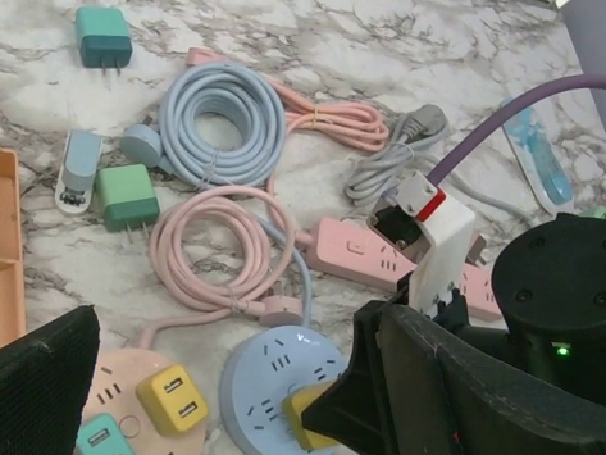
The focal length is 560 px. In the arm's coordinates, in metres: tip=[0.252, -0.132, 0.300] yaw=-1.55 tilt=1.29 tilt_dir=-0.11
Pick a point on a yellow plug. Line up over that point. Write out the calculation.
Yellow plug: pixel (168, 394)
Going straight down, the gripper lands at: (90, 414)
Offset right in the image ≈ 0.037 m
Offset up in the image ≈ 0.007 m
Image right, in the arm's axes = (cos(yaw), sin(yaw)) = (cos(-1.55), sin(-1.55)) = (0.021, -1.000)
Image up, in the arm's axes = (-sin(yaw), cos(yaw)) = (1.000, 0.021)
Move = offset right × image right + offset up × image up = 0.037 × (0.021, -1.000) + 0.007 × (1.000, 0.021) = (0.008, -0.037) m
New position = tip + move = (0.252, -0.132) + (0.008, -0.037) = (0.260, -0.169) m
Distance to move = √(0.008² + (-0.037)²) = 0.038 m
Lined up already (within 0.02 m)? 0.038 ≥ 0.02, so no
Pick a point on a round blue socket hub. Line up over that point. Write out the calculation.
Round blue socket hub: pixel (286, 359)
Going straight down, the gripper lands at: (90, 414)
Offset right in the image ≈ 0.142 m
Offset up in the image ≈ 0.044 m
Image right, in the arm's axes = (cos(yaw), sin(yaw)) = (cos(-1.55), sin(-1.55)) = (0.021, -1.000)
Image up, in the arm's axes = (-sin(yaw), cos(yaw)) = (1.000, 0.021)
Move = offset right × image right + offset up × image up = 0.142 × (0.021, -1.000) + 0.044 × (1.000, 0.021) = (0.047, -0.141) m
New position = tip + move = (0.252, -0.132) + (0.047, -0.141) = (0.299, -0.273) m
Distance to move = √(0.047² + (-0.141)²) = 0.149 m
Lined up already (within 0.02 m)? 0.149 ≥ 0.02, so no
